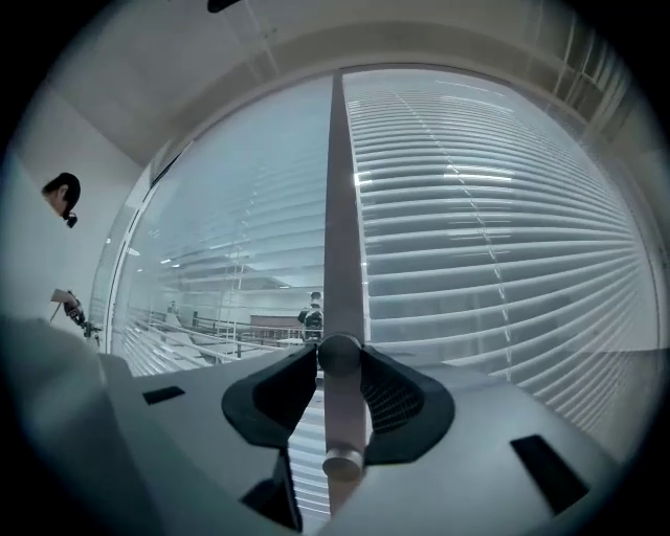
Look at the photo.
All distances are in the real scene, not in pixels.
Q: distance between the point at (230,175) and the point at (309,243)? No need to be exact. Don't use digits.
twenty-nine centimetres
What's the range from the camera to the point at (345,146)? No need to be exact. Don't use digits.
nineteen centimetres
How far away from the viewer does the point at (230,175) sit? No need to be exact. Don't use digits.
twenty-nine centimetres
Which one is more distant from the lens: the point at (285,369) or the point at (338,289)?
the point at (338,289)
